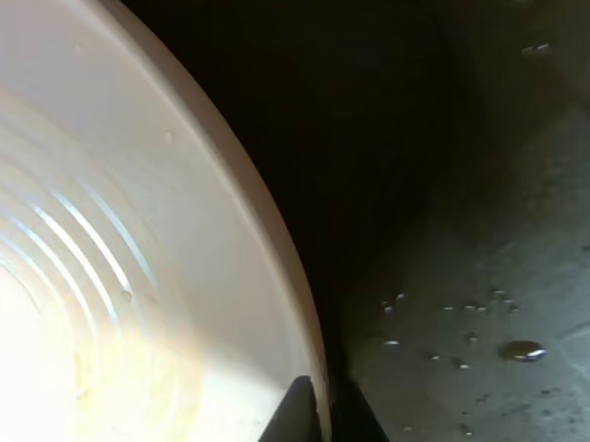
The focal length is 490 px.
**Question:** Which is closer: the point at 438,47, the point at 0,243?
**Answer:** the point at 438,47

**Question:** checking depth order, the point at 530,300 or the plate near 44,285 nearer the camera?
**Answer:** the point at 530,300

**Question:** Kindly provide the distance between the point at 46,148 and the plate near 44,285.
**Answer:** 34 mm

**Question:** Please tell me the depth of the point at 46,148 as seen from the camera.
**Answer:** 100 mm

**Question:** Tell me how far into the scene the point at 430,9 sits, measured from the camera.
**Answer:** 67 mm

